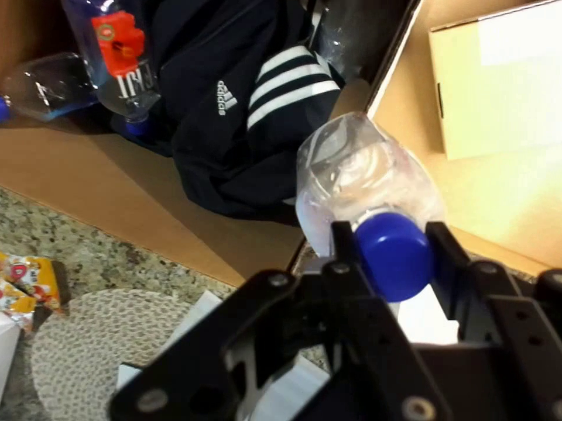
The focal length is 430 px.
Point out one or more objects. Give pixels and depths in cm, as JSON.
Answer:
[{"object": "small tan box", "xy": [499, 99], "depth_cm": 48.6}, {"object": "bottle", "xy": [361, 170], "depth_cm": 18.8}, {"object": "counter", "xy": [103, 261], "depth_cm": 59.1}]

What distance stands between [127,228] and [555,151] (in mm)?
525

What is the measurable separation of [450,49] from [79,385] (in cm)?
69.9

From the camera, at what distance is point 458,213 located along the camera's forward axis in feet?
1.915

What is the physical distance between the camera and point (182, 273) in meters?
0.577

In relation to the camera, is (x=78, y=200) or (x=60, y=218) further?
(x=60, y=218)

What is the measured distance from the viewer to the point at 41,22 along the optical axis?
51.7 cm

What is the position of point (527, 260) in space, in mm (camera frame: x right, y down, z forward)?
(349, 71, 583)

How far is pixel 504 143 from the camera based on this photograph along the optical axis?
0.512 m

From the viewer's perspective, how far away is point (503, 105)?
48.9 centimetres

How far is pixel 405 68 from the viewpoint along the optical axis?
1.732ft

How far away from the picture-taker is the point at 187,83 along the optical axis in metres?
0.464

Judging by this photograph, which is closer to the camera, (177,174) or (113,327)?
(177,174)

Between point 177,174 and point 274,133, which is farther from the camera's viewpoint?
point 177,174

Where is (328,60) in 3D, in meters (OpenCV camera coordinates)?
(0.050, -0.157, 0.447)

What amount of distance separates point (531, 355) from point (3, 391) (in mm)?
845

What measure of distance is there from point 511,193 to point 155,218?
457 mm

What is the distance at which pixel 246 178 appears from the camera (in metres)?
0.478
